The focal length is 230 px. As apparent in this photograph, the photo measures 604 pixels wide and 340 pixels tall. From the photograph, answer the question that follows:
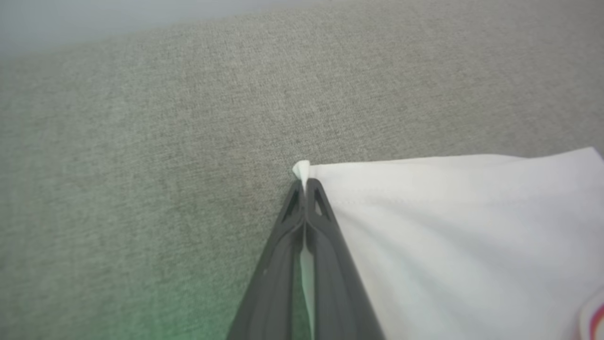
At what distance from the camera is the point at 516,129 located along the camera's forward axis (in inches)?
4.25

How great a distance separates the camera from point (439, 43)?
0.124 meters

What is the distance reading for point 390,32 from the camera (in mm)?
123

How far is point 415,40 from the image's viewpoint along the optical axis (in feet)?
0.404

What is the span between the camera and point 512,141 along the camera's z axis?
0.351 ft

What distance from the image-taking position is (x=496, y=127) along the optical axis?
10.8 centimetres

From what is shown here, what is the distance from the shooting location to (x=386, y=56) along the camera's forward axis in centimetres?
11.9

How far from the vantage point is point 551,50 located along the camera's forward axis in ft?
0.416

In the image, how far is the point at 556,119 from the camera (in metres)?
0.108
